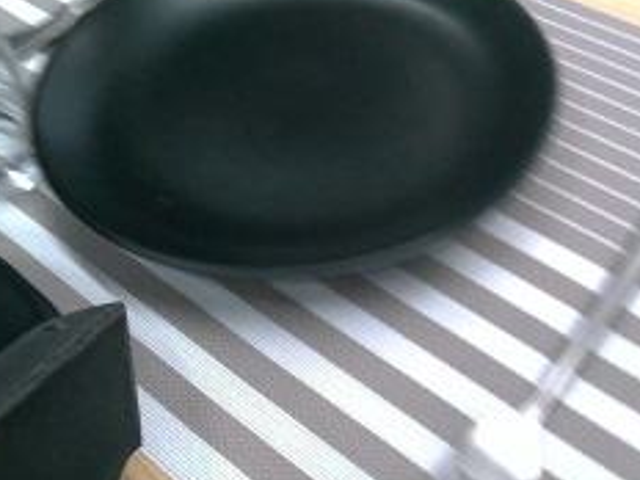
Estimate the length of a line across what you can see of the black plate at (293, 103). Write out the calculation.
True size ≈ 19.9 cm
Opposite edges: (34, 115), (550, 115)
Size in the image = 550 - 34 = 516 px
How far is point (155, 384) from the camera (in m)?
0.199
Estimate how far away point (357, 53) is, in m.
0.278
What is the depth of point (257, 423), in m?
0.191
